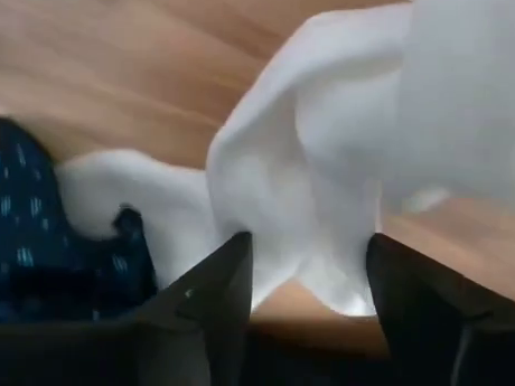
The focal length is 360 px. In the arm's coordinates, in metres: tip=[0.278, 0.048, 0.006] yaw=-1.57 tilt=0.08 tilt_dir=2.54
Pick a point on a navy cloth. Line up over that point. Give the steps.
Navy cloth: at (11, 270)
Where the gripper would land: (318, 229)
Error right in the picture ≈ -0.090 m
Error up in the picture ≈ -0.004 m
Picture right, in the arm's axes = (cos(yaw), sin(yaw)) = (cos(-1.57), sin(-1.57)) = (0.001, -1.000)
Picture up, in the arm's axes = (-sin(yaw), cos(yaw)) = (1.000, 0.001)
Move = error right · picture right + error up · picture up = -0.090 · (0.001, -1.000) + (-0.004) · (1.000, 0.001) = (-0.004, 0.090) m
New position = tip + move = (0.278, 0.048) + (-0.004, 0.090) = (0.274, 0.138) m
Length of the move = √((-0.004)² + 0.090²) = 0.090 m
Lined up before moving (within 0.02 m)? 0.090 ≥ 0.02, so no
